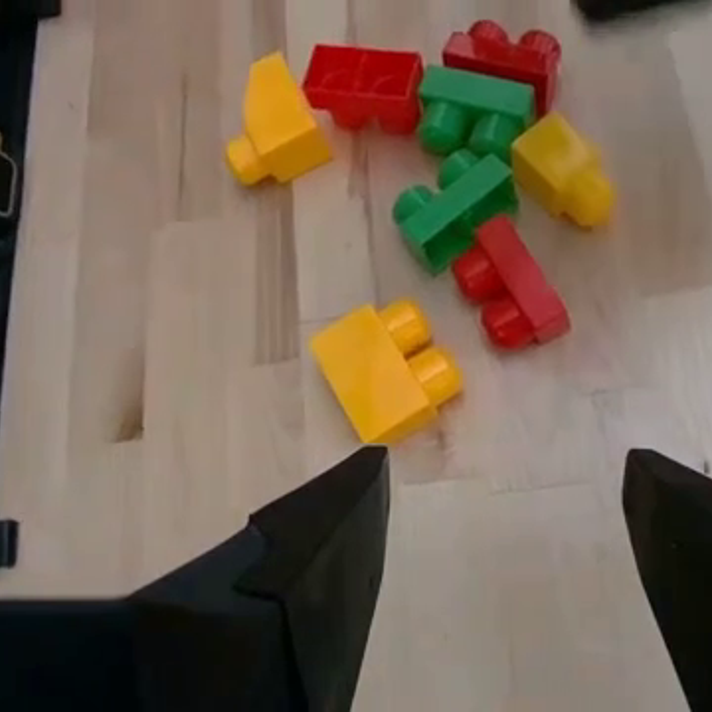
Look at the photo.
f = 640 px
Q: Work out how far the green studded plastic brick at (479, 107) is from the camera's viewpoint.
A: 34.7 centimetres
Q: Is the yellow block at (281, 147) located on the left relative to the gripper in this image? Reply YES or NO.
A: YES
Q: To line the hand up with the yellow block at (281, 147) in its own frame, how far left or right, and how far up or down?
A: 10.9 centimetres to the left, 4.2 centimetres up
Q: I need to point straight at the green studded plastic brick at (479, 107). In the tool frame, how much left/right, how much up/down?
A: 0.3 centimetres to the right, 6.3 centimetres up
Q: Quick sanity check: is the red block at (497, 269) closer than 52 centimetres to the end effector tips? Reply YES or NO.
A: YES
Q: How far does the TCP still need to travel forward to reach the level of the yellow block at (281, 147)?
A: 28.4 centimetres
